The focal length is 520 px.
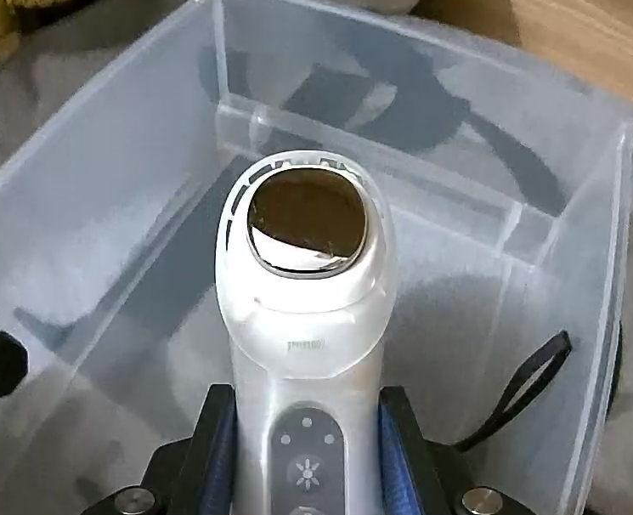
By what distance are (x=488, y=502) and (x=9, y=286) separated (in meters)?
0.138

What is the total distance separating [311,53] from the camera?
0.613ft

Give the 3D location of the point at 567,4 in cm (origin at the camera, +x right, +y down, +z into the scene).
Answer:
(16.6, -16.8, 28.9)

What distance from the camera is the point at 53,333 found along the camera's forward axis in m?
0.169

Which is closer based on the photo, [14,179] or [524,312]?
[14,179]

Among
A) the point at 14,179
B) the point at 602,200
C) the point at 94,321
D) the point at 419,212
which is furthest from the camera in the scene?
the point at 419,212

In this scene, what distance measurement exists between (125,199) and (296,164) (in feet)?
0.296

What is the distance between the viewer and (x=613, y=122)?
0.148 metres

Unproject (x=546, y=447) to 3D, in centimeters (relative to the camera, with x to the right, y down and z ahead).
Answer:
(5.4, 4.3, 10.7)

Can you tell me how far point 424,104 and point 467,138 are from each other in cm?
2.1

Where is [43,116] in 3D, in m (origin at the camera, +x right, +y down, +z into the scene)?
(-0.142, -0.075, 0.241)

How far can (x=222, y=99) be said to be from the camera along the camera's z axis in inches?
8.62

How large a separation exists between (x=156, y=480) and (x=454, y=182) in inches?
6.46

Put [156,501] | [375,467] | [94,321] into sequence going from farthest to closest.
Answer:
[94,321], [375,467], [156,501]

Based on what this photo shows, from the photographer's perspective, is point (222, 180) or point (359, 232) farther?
point (222, 180)

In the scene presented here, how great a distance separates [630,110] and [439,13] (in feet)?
0.493

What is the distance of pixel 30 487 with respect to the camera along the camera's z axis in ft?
0.465

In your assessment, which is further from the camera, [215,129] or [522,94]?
[215,129]

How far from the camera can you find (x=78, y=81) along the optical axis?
0.254 m

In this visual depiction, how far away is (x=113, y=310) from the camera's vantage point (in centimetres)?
18.1

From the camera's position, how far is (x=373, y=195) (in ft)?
0.387

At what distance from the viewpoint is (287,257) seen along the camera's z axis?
0.355 feet
